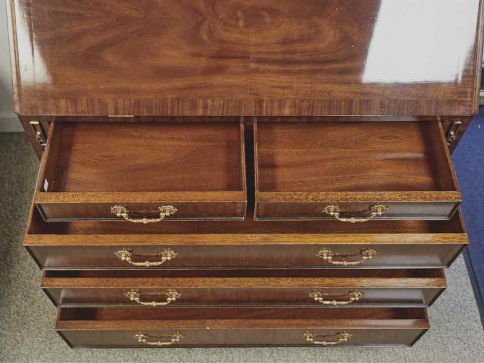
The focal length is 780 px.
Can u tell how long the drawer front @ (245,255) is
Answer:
I'd put the drawer front @ (245,255) at 0.81 metres.
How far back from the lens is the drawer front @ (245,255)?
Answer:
Somewhere near 1.46 metres.
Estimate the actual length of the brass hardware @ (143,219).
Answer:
That's around 0.11 metres.
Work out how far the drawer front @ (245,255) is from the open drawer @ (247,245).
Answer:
It's about 0.04 metres.
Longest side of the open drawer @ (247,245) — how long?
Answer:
Around 0.83 metres long.
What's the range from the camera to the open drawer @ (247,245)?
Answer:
Somewhere near 1.42 metres.
